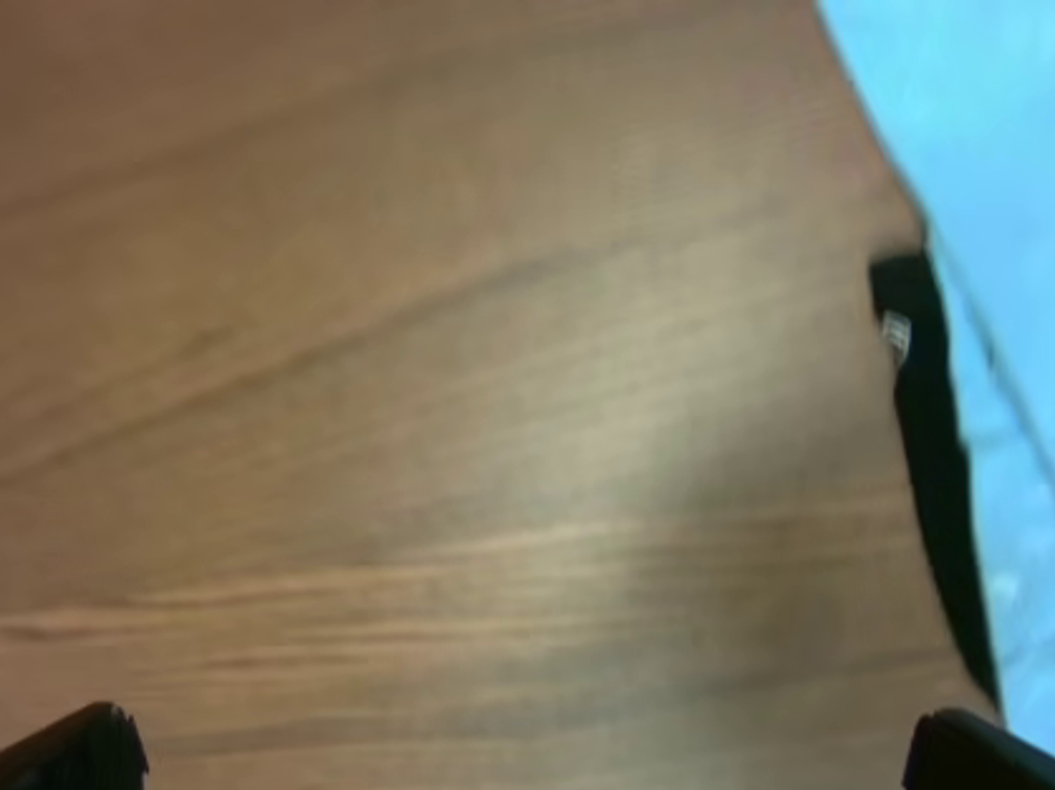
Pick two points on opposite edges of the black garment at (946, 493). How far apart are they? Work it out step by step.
True span: about 17.6 cm
Edge pixels: (898, 256), (989, 698)
Span in the image = sqrt((989 - 898)^2 + (698 - 256)^2) = 451 px
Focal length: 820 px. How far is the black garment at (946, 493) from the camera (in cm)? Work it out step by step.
Distance = focal length * true span / span in the image = 820 * 17.6 / 451 = 32.0 cm
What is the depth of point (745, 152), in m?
0.335
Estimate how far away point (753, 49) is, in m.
0.333
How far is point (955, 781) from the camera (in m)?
0.085
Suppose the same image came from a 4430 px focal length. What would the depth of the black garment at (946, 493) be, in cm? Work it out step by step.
Distance = focal length * true span / span in the image = 4430 * 17.6 / 451 = 172.9 cm
